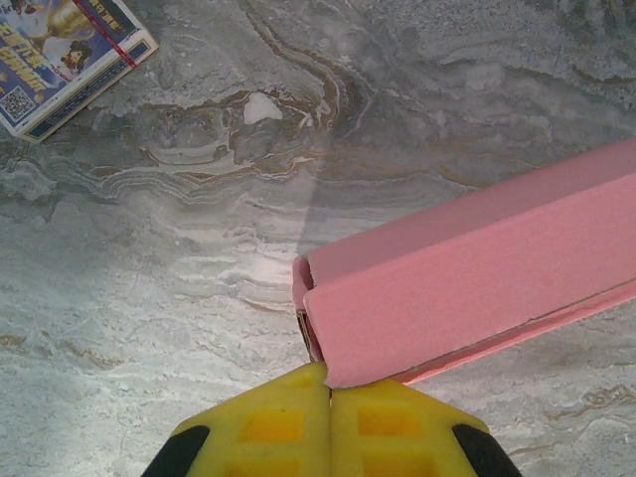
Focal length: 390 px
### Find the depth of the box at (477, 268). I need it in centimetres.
8.8 centimetres

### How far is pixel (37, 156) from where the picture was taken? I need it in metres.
0.217 metres

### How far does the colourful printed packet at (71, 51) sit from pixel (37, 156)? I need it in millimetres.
62 millimetres

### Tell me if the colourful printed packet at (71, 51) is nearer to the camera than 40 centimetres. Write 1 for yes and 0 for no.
1

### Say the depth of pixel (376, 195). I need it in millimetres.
226 millimetres

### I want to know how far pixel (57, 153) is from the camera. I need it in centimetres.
21.8 centimetres

